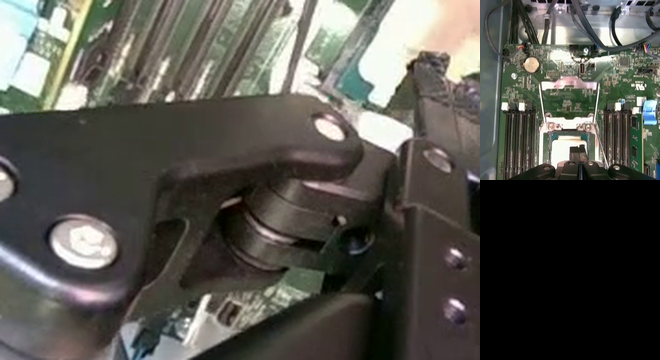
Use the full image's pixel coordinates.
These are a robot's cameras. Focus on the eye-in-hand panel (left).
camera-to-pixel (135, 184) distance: 3.3 inches
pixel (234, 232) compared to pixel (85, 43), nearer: Pixel (234, 232)
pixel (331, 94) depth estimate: 7.2 inches
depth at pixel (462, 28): 6.4 inches
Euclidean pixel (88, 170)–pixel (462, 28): 4.3 inches
